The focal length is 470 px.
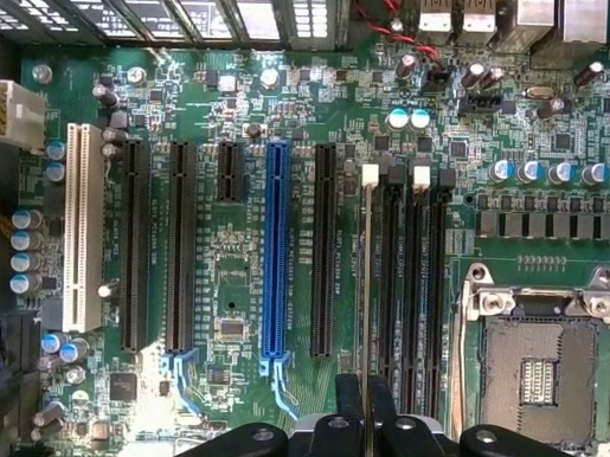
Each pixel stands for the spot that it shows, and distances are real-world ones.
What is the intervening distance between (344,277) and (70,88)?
14.6 cm

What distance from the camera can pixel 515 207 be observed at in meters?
0.200

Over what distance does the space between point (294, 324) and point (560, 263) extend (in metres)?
0.120

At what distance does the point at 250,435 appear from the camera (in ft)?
0.323

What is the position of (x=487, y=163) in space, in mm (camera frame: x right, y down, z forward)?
(80, -28, 201)

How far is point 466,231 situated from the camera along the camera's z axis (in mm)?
201

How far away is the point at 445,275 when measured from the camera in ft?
0.659

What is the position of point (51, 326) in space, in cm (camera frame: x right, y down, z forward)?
(-10.8, 4.2, 20.1)

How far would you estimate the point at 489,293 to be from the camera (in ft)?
0.640

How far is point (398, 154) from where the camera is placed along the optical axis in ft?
0.667

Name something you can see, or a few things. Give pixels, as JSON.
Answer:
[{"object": "ram", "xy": [367, 313]}]

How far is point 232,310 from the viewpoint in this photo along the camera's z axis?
20.5cm

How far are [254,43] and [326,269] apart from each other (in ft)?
0.334

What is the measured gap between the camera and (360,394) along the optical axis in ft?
0.435

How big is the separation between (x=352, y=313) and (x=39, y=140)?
0.507 feet
